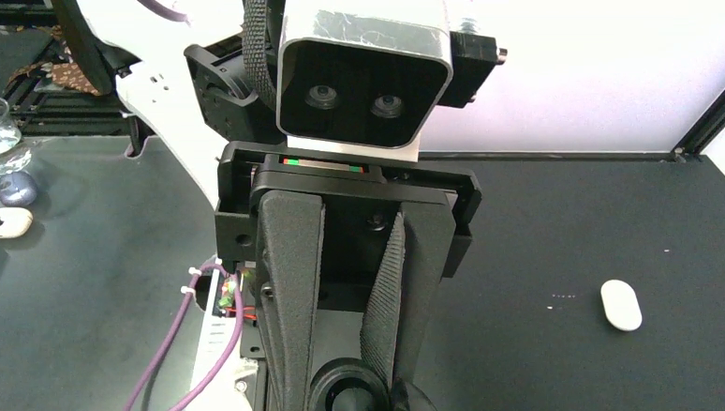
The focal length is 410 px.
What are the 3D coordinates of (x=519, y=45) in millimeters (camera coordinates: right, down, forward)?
(237, -241, 622)

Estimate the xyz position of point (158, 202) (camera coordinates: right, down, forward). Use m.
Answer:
(-0.304, -0.005, 0.592)

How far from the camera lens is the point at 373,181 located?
0.147 metres

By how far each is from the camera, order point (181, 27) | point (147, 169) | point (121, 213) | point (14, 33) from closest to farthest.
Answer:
point (181, 27) < point (121, 213) < point (147, 169) < point (14, 33)

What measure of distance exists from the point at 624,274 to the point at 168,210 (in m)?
0.655

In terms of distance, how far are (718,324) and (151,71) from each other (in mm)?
740

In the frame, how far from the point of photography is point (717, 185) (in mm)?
709

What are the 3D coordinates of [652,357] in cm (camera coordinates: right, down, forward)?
(35.0, 18.3, 49.8)

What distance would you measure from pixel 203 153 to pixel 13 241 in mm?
361

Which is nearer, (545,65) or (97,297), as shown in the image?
(97,297)

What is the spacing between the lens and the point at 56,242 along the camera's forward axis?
1.751 feet

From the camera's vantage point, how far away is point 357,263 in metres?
0.164

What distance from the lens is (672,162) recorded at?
740 millimetres

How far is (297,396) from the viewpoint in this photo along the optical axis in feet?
0.394

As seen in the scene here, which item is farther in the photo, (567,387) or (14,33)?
(14,33)

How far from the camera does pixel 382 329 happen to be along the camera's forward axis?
132 mm

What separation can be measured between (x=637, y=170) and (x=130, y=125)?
86.4cm

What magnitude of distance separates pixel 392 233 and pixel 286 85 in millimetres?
60

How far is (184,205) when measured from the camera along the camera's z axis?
0.590m

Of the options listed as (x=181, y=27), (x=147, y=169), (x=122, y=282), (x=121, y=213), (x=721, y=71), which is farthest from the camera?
(x=721, y=71)

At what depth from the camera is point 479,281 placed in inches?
21.61

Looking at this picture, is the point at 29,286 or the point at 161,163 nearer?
the point at 29,286

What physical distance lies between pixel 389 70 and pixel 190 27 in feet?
0.800
